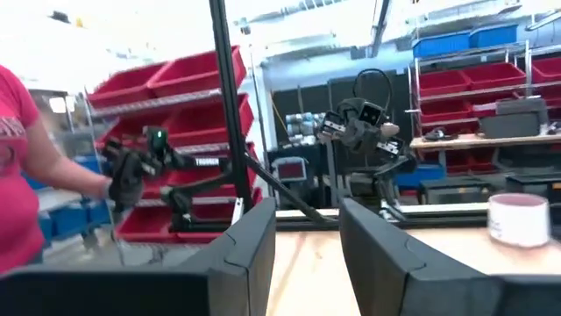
Query: Depth ordering question: the spot at pixel (450,151) in front of the mug at pixel (517,219) relative to the camera?
Result: no
Query: Which is further into the scene, the spot at pixel (462,67) or the spot at pixel (510,113)?
Result: the spot at pixel (462,67)
Query: checking depth order, the spot at pixel (123,133) or the spot at pixel (67,183) nearer the camera?
Result: the spot at pixel (67,183)
Query: How far does the camera sit from the spot at pixel (280,262) (m)?
Result: 0.65 meters
Query: Roughly how far is the mug at pixel (517,219) from the spot at pixel (313,13) in the actual scene (m)?
Result: 4.85 meters
Query: What's the distance from my viewpoint to the spot at pixel (313,13) (m)?
Result: 4.69 meters
Query: distance from the spot at pixel (280,262) to the spot at pixel (462,67) (m)?
Result: 4.25 meters
